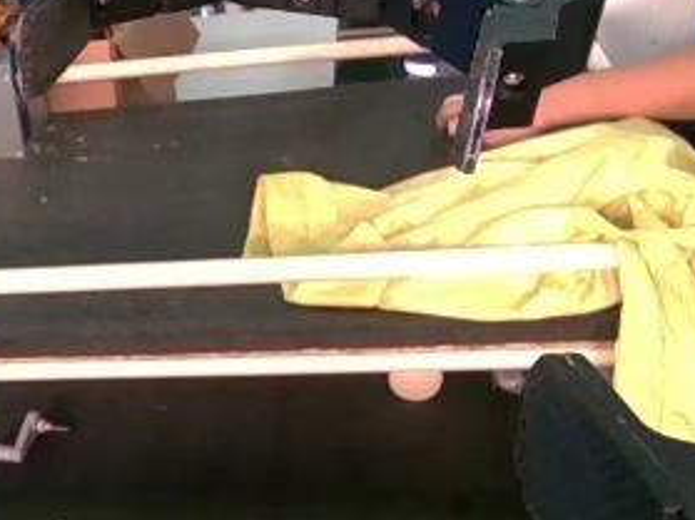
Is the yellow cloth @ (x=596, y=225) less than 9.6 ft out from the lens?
Yep.
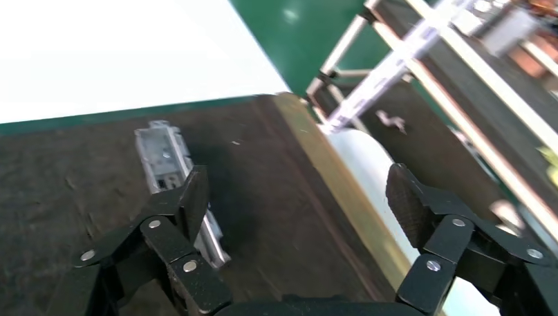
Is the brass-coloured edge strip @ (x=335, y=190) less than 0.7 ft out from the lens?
Nope.
